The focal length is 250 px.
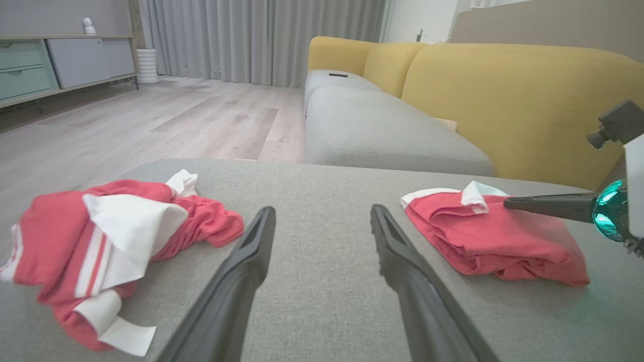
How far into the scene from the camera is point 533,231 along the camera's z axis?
266 mm

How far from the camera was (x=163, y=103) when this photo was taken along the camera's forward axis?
2164 mm

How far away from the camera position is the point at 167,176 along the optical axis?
1.330ft

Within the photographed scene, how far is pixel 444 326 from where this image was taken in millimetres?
55

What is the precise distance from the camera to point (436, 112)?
120.0cm

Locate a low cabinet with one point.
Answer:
(50, 66)

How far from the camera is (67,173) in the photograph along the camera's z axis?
1.042 m

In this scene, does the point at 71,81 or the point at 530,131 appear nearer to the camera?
the point at 530,131

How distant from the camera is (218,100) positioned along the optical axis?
2.453 metres

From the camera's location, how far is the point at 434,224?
0.297 metres

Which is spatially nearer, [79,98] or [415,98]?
[415,98]

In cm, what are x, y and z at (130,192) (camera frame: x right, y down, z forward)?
(-21.5, 0.1, 26.9)

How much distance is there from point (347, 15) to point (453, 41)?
2.204 m

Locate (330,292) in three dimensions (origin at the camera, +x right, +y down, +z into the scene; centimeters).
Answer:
(0.8, 9.6, 23.3)

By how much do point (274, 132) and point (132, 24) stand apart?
8.006 ft

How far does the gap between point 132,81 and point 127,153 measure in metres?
2.197

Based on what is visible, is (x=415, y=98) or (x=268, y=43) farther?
(x=268, y=43)

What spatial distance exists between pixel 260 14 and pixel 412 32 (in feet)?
6.841
